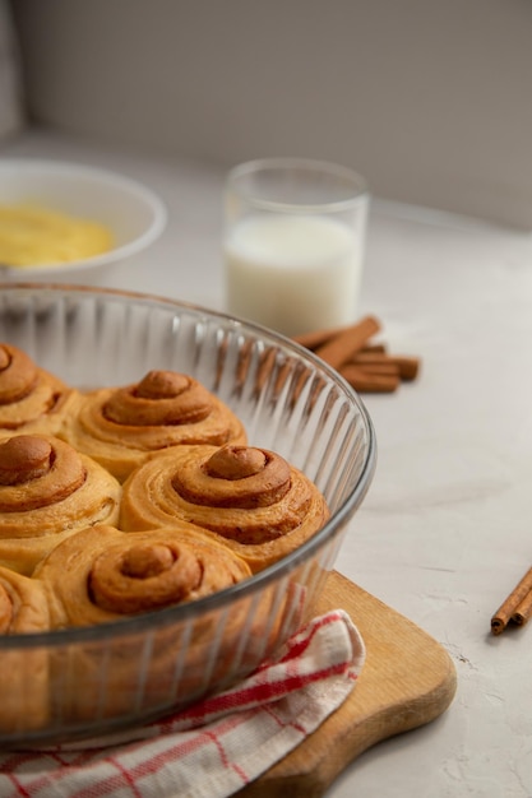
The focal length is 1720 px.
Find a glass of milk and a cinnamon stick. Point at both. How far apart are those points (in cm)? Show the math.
Glass of milk: pixel (294, 244), depth ~ 96.9 cm
Cinnamon stick: pixel (347, 342), depth ~ 93.8 cm
Gap across the image ~ 6.3 cm
Depth gap = 96.9 - 93.8 = 3.1 cm
Straight-line distance = sqrt(gap across the image**2 + depth gap**2) = sqrt(6.3**2 + 3.1**2) = 7.0 cm
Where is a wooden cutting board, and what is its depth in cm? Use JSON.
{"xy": [373, 701], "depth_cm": 64.0}
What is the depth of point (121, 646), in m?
0.574
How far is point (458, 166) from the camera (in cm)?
115.5
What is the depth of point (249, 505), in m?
0.673
